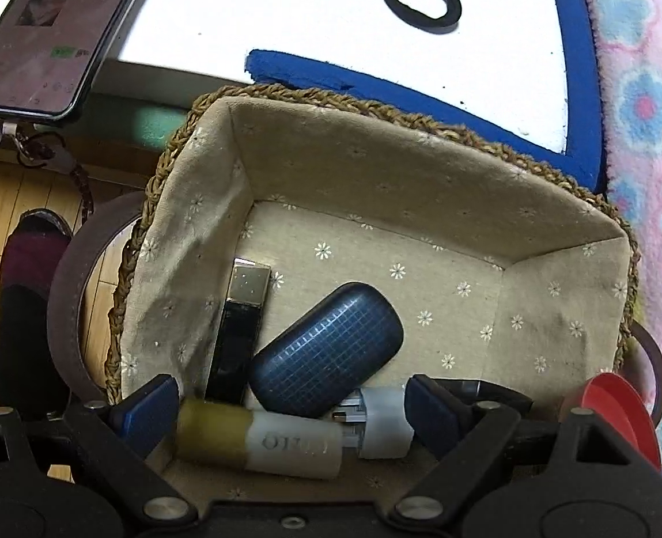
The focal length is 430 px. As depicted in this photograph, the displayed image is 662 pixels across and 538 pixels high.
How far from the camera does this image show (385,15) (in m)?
0.21

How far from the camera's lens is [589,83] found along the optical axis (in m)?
0.24

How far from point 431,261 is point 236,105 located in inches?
6.10

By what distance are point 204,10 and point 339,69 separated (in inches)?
3.18

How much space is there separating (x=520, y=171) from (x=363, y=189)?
79 millimetres

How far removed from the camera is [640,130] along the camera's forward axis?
21.2 centimetres

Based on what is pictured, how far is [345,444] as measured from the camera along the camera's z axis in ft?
0.71

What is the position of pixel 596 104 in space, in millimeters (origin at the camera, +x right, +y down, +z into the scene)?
(181, -111, 234)

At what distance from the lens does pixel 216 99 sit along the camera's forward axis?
0.15m

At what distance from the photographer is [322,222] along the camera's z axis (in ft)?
0.81

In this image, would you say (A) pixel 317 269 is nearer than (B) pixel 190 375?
No

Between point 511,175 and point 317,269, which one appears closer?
point 511,175

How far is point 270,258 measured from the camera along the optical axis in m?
0.24

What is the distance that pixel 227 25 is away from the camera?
7.63 inches

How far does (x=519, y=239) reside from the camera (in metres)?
0.23

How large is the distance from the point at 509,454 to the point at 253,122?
149 mm

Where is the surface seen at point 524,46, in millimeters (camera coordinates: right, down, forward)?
(128, -144, 232)

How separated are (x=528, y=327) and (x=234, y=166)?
0.637 ft

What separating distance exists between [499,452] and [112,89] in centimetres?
25.3

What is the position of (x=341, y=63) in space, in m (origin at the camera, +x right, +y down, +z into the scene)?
(0.007, -0.107, 0.205)

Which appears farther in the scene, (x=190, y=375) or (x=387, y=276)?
(x=387, y=276)
